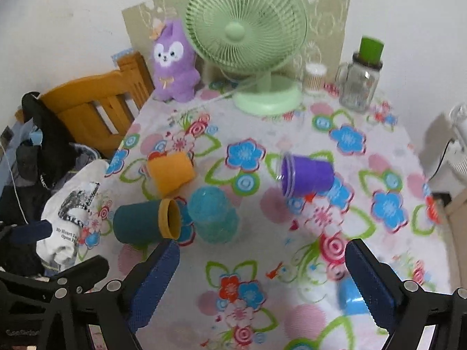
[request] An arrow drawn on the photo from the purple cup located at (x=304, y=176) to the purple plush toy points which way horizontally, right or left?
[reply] left
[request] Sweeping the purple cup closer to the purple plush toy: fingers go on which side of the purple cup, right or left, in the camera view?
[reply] right
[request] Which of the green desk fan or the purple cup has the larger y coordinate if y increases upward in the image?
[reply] the green desk fan
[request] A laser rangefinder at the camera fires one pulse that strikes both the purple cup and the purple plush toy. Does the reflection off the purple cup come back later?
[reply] no
